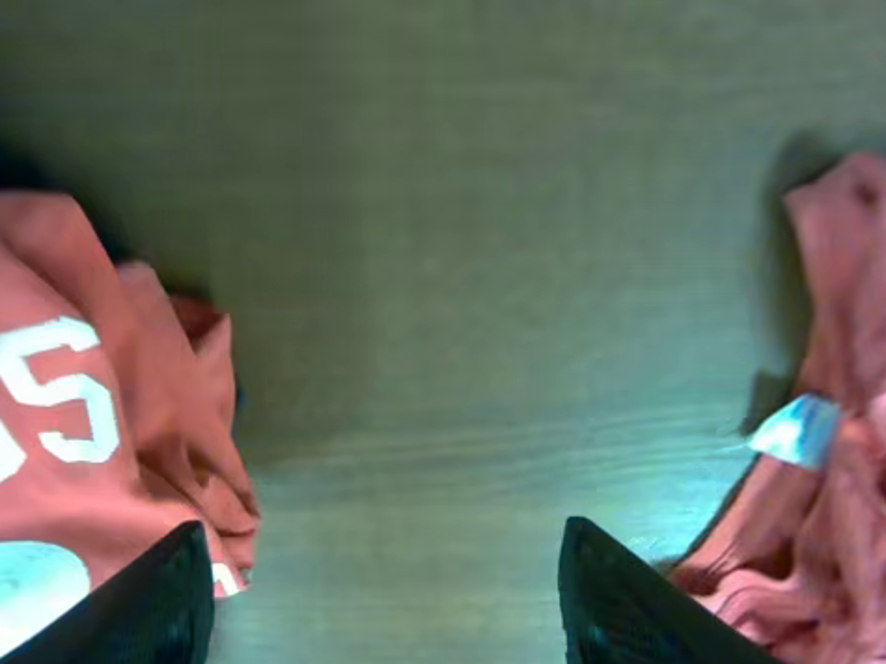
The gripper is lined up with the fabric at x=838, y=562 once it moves 22.0 cm to the right and 15.7 cm down.
